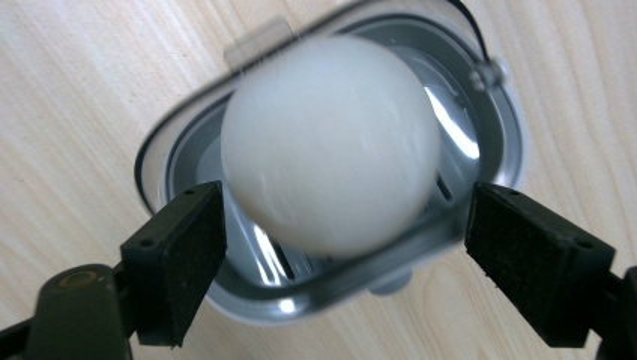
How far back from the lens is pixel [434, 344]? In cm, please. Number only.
19.7

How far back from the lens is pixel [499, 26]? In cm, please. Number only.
14.7

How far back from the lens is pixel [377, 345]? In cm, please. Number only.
19.5

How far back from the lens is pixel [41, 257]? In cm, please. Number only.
16.8

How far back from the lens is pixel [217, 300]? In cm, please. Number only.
11.8

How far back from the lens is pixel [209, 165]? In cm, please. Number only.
15.3

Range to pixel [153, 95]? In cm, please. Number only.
14.7

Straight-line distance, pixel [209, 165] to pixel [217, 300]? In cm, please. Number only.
6.3

